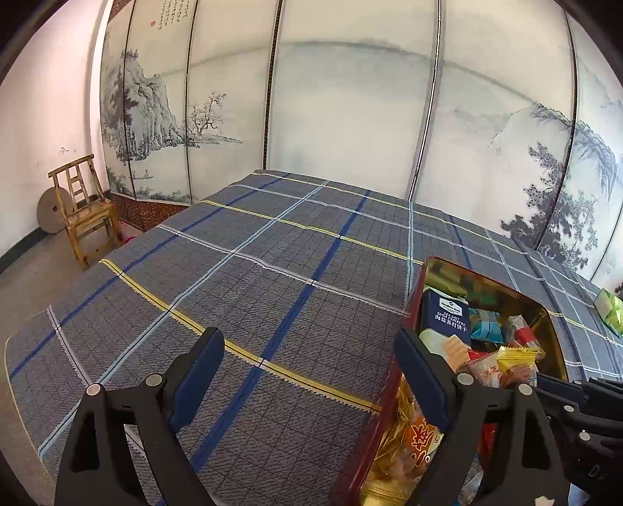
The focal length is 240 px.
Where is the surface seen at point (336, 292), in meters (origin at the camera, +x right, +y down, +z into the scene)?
(0.027, 0.028, 0.243)

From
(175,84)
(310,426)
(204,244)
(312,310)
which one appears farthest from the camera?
(175,84)

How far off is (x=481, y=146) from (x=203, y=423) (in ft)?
2.617

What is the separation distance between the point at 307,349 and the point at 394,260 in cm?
18.0

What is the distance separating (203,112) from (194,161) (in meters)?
0.240

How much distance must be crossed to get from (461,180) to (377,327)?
60.6cm

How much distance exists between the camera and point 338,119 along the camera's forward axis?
0.613 meters

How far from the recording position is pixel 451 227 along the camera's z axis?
439 mm

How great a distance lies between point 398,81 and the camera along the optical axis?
48.7 cm

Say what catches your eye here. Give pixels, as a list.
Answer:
- green pack (611,311)

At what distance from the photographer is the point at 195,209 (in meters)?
0.375

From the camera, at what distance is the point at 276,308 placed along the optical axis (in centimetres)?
21.5

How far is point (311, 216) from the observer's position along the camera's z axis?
0.387 metres

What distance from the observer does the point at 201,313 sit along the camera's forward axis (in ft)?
0.650

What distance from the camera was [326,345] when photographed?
18.8cm

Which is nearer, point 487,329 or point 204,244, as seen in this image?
point 487,329

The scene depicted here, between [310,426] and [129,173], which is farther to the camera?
[129,173]

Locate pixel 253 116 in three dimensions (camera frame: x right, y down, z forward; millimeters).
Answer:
(-195, -512, 700)
